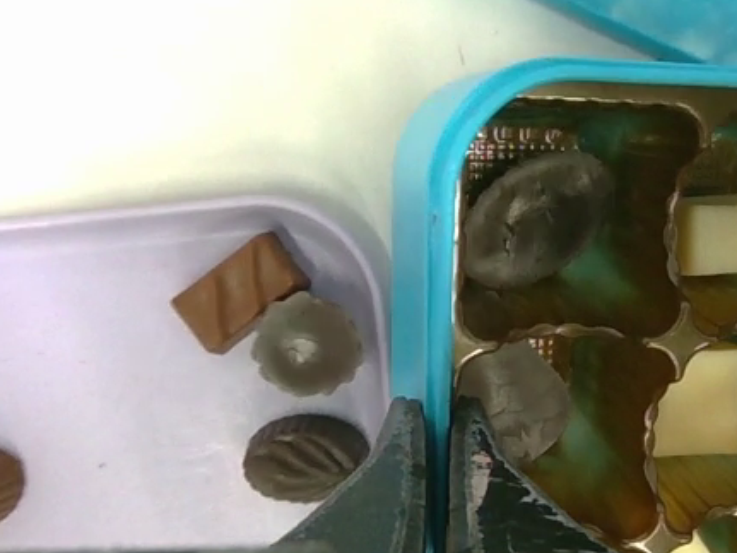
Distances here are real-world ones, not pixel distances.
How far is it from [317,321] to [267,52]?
0.082 m

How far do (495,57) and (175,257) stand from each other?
11.1 cm

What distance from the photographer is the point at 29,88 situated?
229mm

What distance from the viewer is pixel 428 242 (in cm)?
12.3

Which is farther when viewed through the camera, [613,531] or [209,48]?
[209,48]

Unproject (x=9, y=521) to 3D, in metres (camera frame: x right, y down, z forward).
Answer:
(-0.108, 0.074, 0.232)

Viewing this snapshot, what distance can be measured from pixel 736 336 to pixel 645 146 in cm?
5.1

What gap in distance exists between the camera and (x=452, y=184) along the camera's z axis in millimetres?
116

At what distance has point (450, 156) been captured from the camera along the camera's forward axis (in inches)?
4.57

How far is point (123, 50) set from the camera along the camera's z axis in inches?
8.95

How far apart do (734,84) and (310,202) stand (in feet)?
0.423

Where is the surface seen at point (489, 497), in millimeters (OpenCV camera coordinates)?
(15, 28, 90)

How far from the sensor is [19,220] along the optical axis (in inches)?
8.92

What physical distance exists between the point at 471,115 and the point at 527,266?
0.056 m

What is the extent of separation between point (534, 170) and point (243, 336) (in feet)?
0.336

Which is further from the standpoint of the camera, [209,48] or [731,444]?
[209,48]

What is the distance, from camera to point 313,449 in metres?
0.214

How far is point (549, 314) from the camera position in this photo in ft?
0.539

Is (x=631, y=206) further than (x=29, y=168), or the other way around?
(x=29, y=168)

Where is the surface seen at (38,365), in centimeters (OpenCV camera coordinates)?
(-9.7, 2.7, 23.0)

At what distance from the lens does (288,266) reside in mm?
211
